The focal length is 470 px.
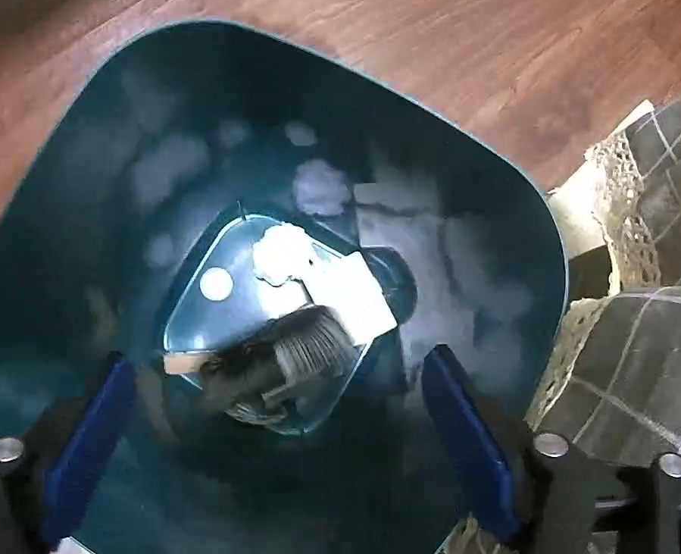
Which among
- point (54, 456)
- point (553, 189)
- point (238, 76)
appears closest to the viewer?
point (54, 456)

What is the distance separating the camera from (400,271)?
1.340 feet

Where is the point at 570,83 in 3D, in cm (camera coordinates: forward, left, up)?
(50.6, -30.3, 23.4)

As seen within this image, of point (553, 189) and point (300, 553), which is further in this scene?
point (553, 189)

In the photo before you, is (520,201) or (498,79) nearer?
(520,201)

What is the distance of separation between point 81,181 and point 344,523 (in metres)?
0.231

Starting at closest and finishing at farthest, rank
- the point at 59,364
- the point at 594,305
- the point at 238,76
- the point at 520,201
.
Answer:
1. the point at 594,305
2. the point at 520,201
3. the point at 238,76
4. the point at 59,364

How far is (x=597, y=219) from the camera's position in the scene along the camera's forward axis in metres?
0.245

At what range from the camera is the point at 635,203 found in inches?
8.43

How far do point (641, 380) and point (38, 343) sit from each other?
0.884ft

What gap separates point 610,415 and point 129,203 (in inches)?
10.47

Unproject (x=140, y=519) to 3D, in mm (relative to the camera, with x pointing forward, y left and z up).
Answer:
(191, 93, -122)

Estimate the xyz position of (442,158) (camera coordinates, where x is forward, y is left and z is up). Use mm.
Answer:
(204, -48, 53)

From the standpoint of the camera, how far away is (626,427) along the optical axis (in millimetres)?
102

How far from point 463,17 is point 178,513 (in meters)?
0.579

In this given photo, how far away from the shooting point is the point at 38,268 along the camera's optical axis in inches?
7.64

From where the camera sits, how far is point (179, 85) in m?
0.208

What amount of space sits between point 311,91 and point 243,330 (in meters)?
0.275

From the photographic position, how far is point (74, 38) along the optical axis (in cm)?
44.4

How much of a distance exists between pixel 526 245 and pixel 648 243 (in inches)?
2.79

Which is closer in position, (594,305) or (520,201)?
(594,305)

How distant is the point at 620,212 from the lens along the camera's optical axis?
0.735 feet

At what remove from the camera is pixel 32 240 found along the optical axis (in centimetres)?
17.9
